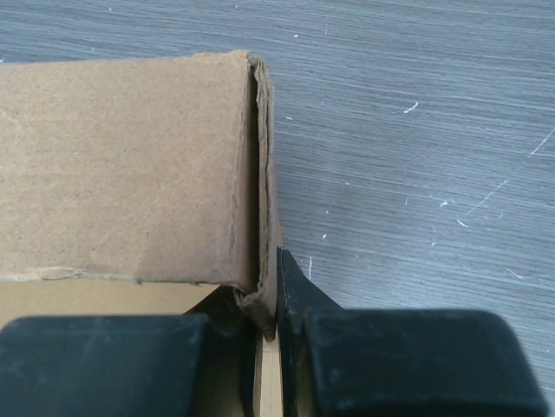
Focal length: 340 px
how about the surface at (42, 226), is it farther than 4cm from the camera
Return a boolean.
True
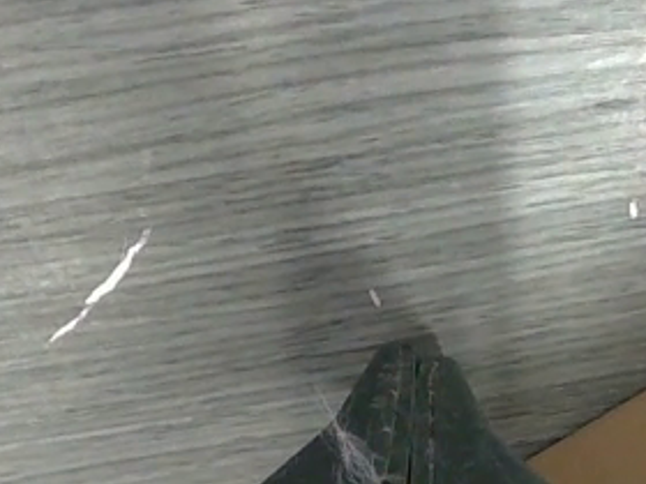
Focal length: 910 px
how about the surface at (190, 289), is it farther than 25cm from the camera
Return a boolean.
False
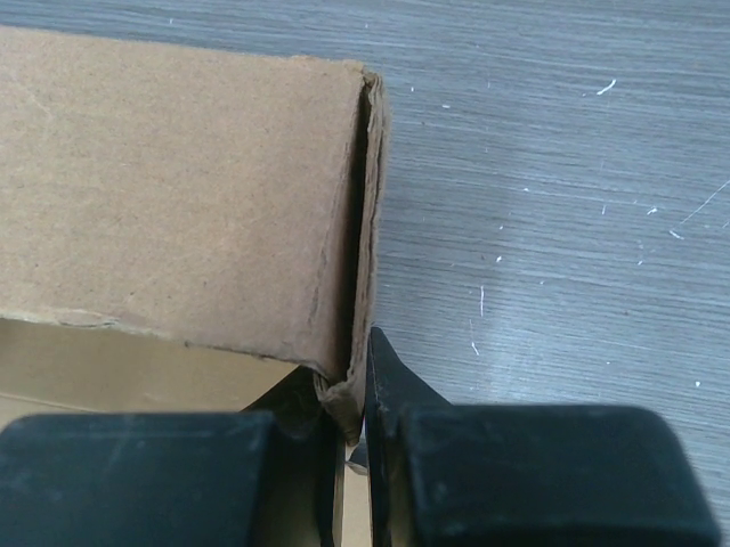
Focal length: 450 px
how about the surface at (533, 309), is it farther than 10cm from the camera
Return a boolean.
True
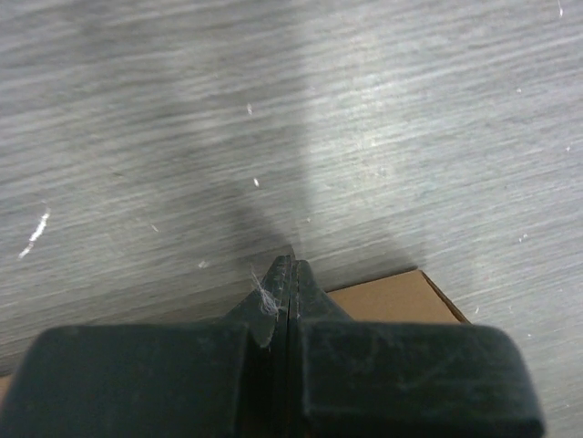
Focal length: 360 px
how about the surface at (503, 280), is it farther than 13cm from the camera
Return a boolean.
True
